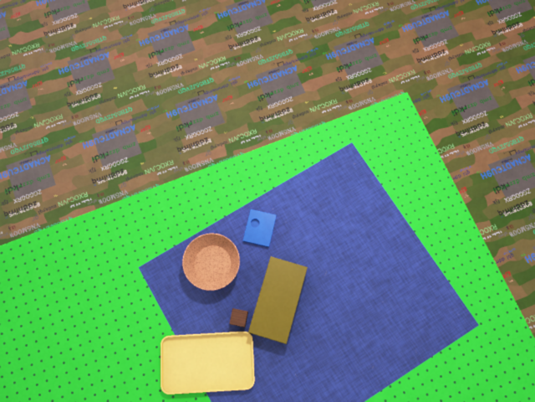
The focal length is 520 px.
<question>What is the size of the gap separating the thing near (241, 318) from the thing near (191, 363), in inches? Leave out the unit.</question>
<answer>0.3</answer>
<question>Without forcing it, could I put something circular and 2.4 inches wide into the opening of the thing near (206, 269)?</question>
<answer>yep</answer>
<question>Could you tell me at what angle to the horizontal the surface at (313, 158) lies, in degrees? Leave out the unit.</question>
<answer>0</answer>
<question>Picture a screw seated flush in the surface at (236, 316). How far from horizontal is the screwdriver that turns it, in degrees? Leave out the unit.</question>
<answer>90</answer>
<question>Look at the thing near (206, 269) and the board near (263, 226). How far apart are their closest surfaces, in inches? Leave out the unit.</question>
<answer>1.2</answer>
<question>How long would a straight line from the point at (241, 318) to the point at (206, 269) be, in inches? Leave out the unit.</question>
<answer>4.7</answer>
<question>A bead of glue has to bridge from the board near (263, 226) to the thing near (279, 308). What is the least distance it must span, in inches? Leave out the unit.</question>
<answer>0.9</answer>
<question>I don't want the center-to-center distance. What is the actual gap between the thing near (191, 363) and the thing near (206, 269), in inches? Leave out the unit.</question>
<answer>3.2</answer>
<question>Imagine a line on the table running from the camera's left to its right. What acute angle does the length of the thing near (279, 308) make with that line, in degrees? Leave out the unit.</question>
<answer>74</answer>
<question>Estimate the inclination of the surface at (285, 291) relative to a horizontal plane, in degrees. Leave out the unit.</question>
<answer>0</answer>
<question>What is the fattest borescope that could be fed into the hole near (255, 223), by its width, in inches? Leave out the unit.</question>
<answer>0.7</answer>
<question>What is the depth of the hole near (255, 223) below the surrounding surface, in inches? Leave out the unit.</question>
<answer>0.3</answer>
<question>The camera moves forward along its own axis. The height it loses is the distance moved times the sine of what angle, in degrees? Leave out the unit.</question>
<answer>75</answer>
